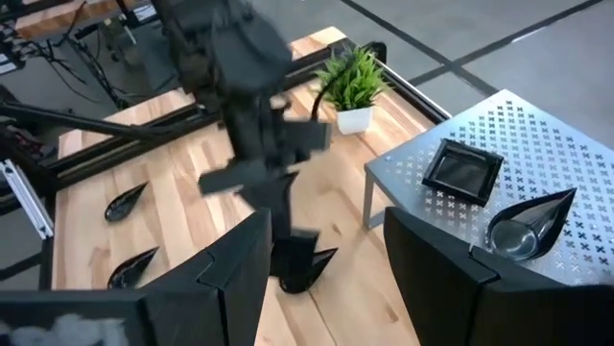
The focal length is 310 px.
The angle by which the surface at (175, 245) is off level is 0 degrees.
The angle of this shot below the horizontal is 52 degrees.
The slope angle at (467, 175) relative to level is 2 degrees.
